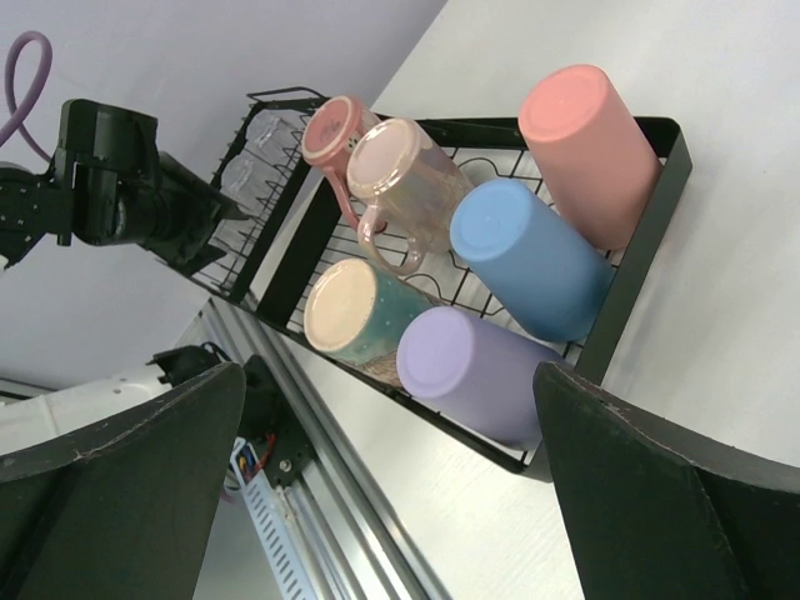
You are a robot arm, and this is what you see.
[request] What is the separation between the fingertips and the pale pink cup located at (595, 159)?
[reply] 24.2cm.
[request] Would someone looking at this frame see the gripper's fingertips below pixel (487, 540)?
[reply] No.
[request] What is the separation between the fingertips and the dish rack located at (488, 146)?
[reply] 43.2cm.
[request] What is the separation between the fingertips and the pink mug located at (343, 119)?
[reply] 41.5cm.
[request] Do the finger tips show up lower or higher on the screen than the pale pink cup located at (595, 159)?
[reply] Lower.
